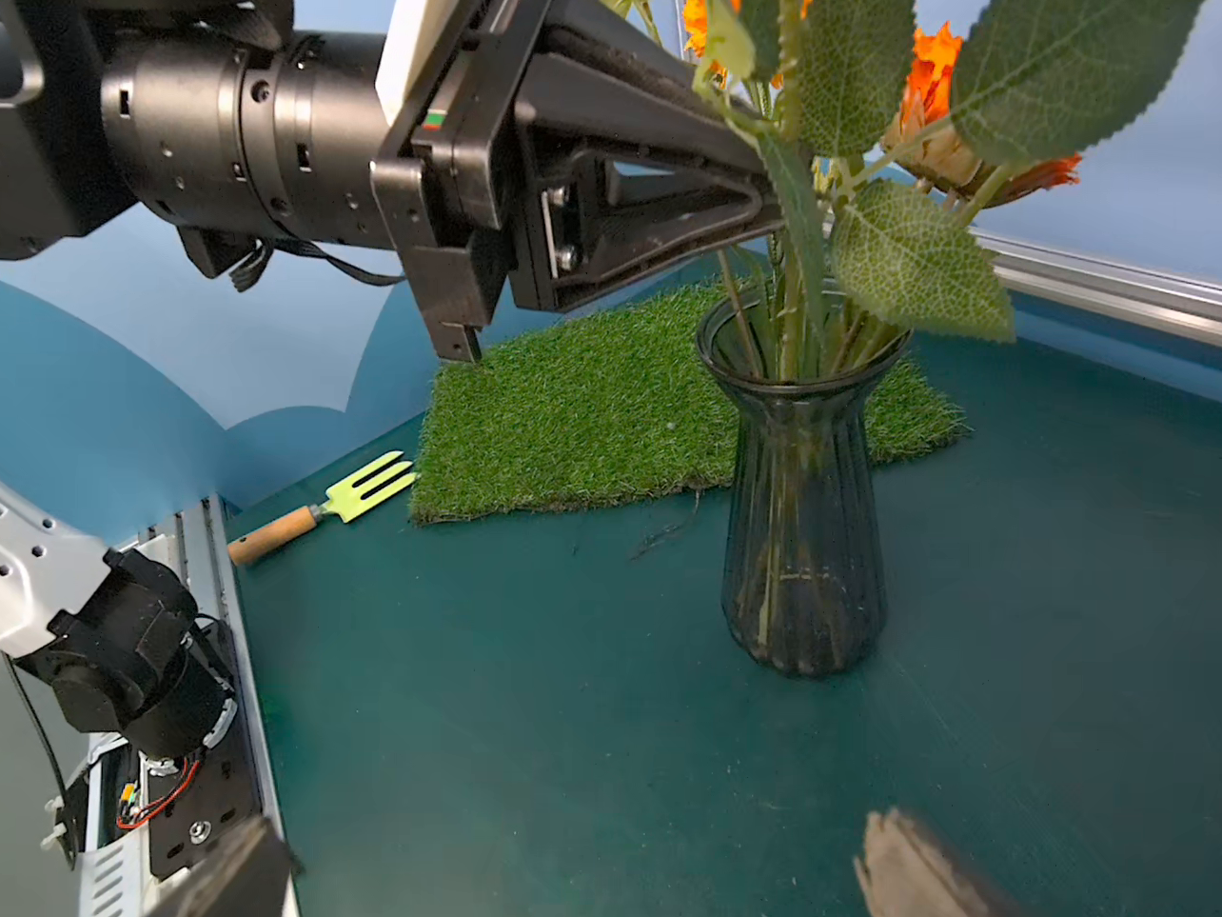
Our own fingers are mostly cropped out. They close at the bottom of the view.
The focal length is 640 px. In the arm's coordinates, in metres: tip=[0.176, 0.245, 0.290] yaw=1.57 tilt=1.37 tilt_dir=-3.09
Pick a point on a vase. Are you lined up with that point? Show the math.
Vase: pixel (802, 557)
Where the gripper would land if it went straight down: below the image
Offset right in the image ≈ 0.099 m
Offset up in the image ≈ 0.228 m
Image right, in the arm's axes = (cos(yaw), sin(yaw)) = (cos(1.57), sin(1.57)) = (0.001, 1.000)
Image up, in the arm's axes = (-sin(yaw), cos(yaw)) = (-1.000, 0.001)
Move = offset right × image right + offset up × image up = 0.099 × (0.001, 1.000) + 0.228 × (-1.000, 0.001) = (-0.228, 0.099) m
Goal = tip + move = (0.176, 0.245) + (-0.228, 0.099) = (-0.052, 0.344) m
Length of the move = √((-0.228)² + 0.099²) = 0.249 m
Lined up (within 0.02 m)? 0.249 ≥ 0.02, so no
